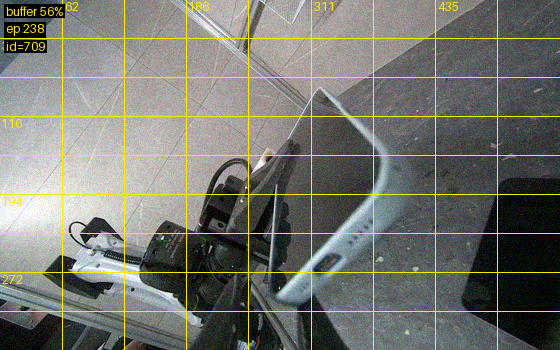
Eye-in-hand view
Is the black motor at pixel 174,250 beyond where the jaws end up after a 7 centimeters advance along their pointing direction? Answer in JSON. {"answer": true}
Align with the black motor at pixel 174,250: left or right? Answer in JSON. {"answer": "left"}
